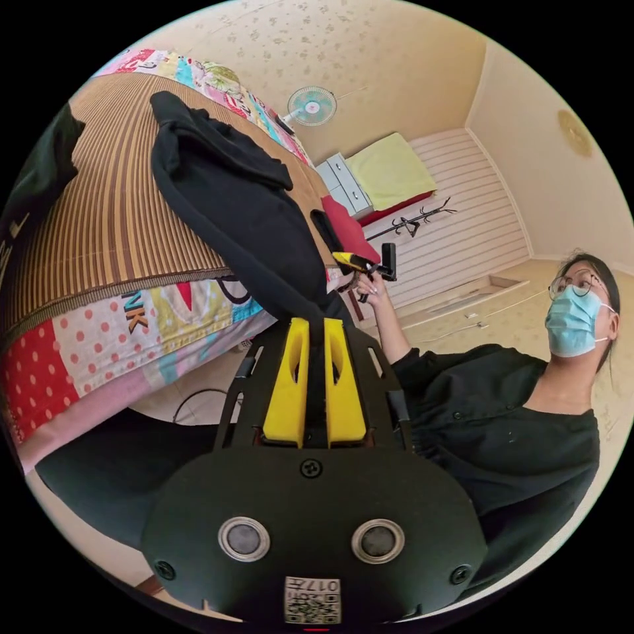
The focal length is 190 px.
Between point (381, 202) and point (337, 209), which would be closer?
point (337, 209)

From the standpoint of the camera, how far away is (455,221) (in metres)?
2.490

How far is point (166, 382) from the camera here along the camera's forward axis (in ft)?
0.874

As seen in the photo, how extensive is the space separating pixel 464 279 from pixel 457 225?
99.0 cm

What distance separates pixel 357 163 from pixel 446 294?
280.2cm

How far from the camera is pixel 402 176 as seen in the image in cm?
227.1

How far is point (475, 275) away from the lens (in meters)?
2.663

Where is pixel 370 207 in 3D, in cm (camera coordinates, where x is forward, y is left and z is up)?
(256.7, -79.9, 184.2)

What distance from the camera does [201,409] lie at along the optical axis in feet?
3.104

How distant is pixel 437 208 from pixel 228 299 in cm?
365.0

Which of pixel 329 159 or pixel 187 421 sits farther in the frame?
pixel 329 159

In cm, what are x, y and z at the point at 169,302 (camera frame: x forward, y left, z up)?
(22.9, 23.1, 3.1)

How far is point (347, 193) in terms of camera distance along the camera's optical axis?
2519mm

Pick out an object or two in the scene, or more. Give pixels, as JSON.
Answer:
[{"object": "fan", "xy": [311, 105]}, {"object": "black shirt", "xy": [231, 191]}, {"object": "patterned quilt", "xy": [100, 343]}]

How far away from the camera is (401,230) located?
287.1cm

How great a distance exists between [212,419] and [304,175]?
182.9 cm

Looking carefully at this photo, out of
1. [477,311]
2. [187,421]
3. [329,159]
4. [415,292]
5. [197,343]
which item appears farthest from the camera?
[415,292]

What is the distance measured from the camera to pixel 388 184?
7.874 ft
